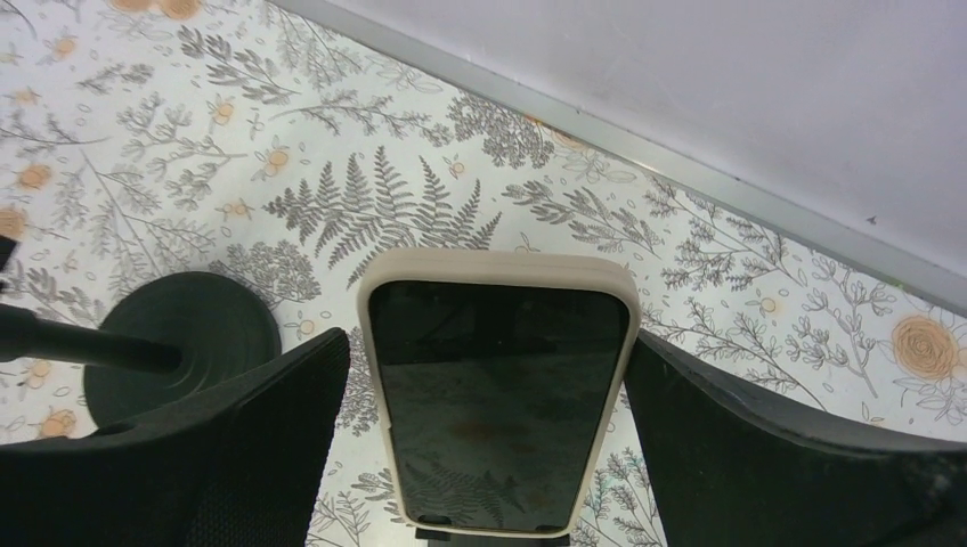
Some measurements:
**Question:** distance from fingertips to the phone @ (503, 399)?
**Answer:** Approximately 1.8 centimetres

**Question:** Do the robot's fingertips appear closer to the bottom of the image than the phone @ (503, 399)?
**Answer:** No

